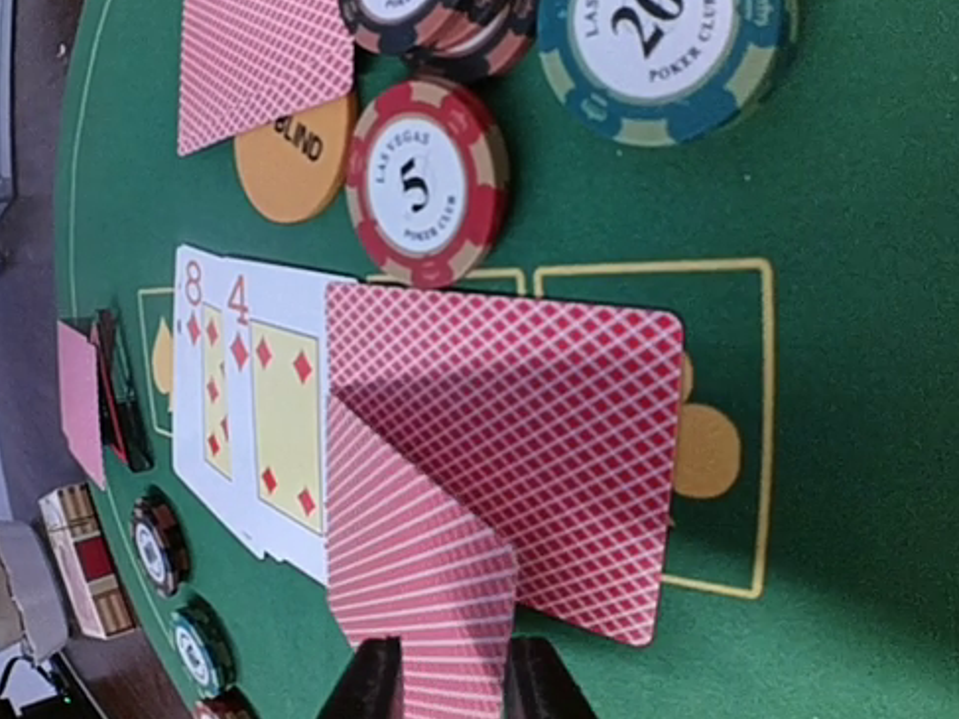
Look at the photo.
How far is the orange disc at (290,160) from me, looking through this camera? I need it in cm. 15.9 cm
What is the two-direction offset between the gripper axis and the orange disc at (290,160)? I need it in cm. left 3.9 cm, up 5.7 cm
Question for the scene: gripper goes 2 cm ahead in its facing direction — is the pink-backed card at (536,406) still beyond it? yes
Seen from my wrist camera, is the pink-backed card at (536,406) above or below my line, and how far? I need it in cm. up 2.2 cm
